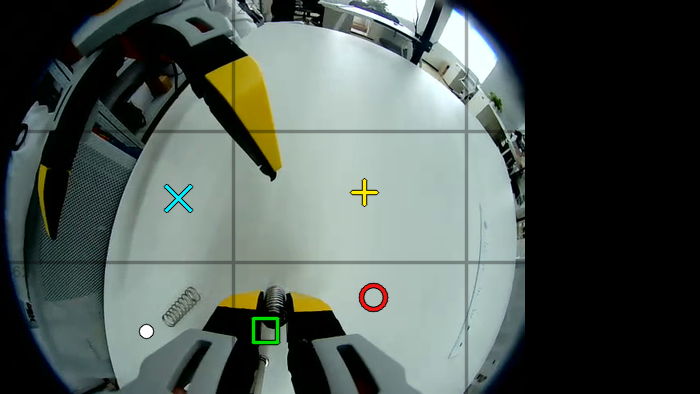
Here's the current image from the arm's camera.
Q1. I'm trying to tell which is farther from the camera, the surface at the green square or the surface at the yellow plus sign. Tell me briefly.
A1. The surface at the yellow plus sign sits farther back.

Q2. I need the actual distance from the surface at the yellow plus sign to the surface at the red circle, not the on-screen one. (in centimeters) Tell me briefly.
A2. Best guess: 11 centimeters.

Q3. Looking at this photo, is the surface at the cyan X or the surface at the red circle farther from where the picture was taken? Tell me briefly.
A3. I think the surface at the cyan X.

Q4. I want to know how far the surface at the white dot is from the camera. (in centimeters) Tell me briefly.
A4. Maybe 13 centimeters.

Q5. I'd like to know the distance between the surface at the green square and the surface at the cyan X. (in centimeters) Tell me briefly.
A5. ~16 centimeters

